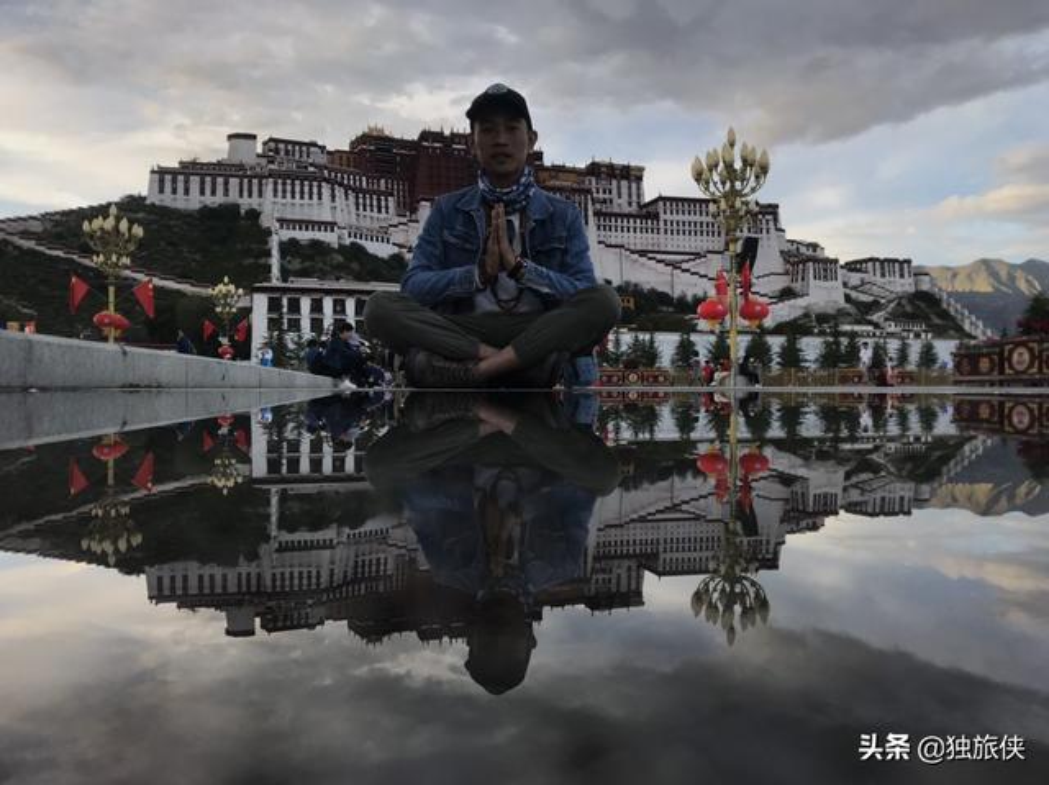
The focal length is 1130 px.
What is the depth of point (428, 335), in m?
3.373
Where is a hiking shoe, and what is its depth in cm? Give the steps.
Pixel: (438, 371)
Endpoints: (405, 366), (481, 382)
Apparent size = √((481 − 405)² + (382 − 366)²) = 78 px
Real size ≈ 25.6 cm
Depth = focal length × real size ÷ apparent size = 1130 × 25.6 ÷ 78 = 370.9 cm
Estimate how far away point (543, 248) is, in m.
3.425
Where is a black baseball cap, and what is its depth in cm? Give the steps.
Pixel: (499, 104)
Endpoints: (471, 104), (526, 104)
Apparent size = 526 − 471 = 55 px
Real size ≈ 16.2 cm
Depth = focal length × real size ÷ apparent size = 1130 × 16.2 ÷ 55 = 332.8 cm
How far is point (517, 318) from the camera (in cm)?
342.0
